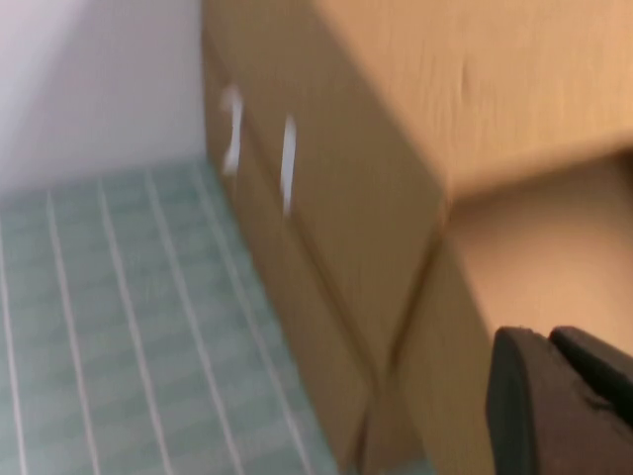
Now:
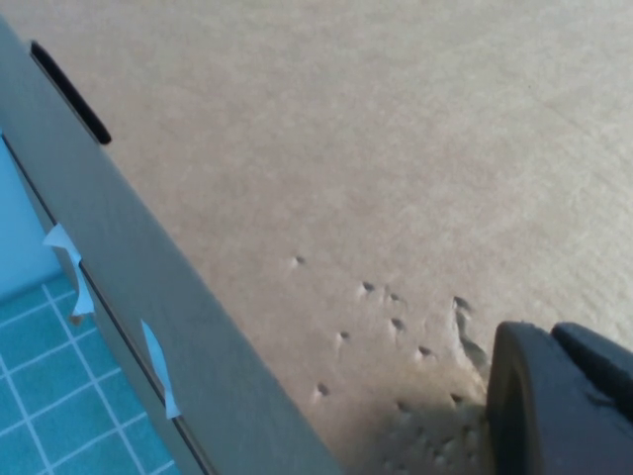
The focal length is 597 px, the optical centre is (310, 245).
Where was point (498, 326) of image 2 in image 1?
moved
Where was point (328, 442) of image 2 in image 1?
[402, 128]
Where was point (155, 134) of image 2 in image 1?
[338, 15]
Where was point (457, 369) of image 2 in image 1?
[465, 117]
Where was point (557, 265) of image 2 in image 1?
[527, 92]
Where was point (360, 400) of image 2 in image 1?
[418, 118]
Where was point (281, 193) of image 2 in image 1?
[396, 46]
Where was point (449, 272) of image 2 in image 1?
[472, 86]
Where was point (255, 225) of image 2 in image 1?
[382, 55]
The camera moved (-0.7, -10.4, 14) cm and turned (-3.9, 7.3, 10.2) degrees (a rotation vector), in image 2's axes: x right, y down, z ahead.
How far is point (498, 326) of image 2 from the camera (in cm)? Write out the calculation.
Same point in image 1: it moved, so can't triangulate
Depth ≈ 12.1 cm
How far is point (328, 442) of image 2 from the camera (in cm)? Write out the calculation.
Same point in image 1: (402, 128)
Lens distortion: small
With the camera's turn undone = (402, 128) rotated by (3.9, -7.3, -10.2) degrees = (301, 79)
Disparity in y = 79 − 442 = -363 px
Pixels from centre = 79 − 245 = -166 px
Depth = (focal length × move down − pixels from centre × move ahead) ÷ disparity = (597 × (-10.4) − (-166) × 14) ÷ (-363) = (-6208.8 − (-2324)) ÷ (-363) = -3884.8 ÷ (-363) = 10.7 cm
